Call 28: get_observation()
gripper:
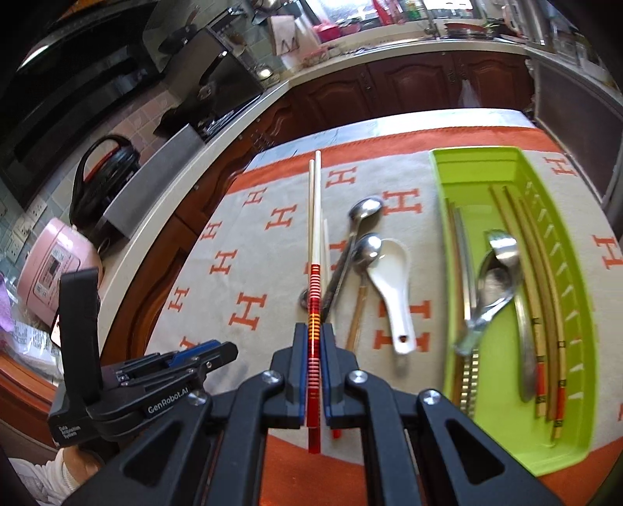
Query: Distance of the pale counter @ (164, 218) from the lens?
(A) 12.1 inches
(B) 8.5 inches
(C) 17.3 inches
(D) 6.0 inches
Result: C
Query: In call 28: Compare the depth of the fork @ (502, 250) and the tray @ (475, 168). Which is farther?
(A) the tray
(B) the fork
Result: A
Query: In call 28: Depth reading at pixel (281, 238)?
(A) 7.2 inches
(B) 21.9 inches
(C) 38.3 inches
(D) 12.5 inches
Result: D
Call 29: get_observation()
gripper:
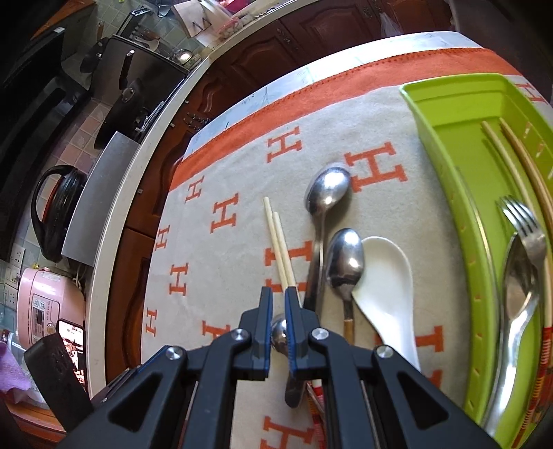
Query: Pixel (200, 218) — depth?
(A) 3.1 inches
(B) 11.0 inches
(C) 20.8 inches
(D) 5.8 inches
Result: B
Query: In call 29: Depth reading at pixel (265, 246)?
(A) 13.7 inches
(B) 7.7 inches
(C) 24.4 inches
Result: B
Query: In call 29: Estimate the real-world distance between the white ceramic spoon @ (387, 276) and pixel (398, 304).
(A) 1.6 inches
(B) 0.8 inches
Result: B
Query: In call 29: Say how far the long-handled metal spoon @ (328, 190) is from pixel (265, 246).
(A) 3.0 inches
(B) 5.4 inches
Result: A
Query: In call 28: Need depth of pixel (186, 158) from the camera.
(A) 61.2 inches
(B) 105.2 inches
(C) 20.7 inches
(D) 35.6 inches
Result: C
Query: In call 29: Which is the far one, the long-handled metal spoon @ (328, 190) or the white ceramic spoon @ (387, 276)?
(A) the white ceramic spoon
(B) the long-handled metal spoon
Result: B
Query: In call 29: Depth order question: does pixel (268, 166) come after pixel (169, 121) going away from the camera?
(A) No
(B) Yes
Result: A
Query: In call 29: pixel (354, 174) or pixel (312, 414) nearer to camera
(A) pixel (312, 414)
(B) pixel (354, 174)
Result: A
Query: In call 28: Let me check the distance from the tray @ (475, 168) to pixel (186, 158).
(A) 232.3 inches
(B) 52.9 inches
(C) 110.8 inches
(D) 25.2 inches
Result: D
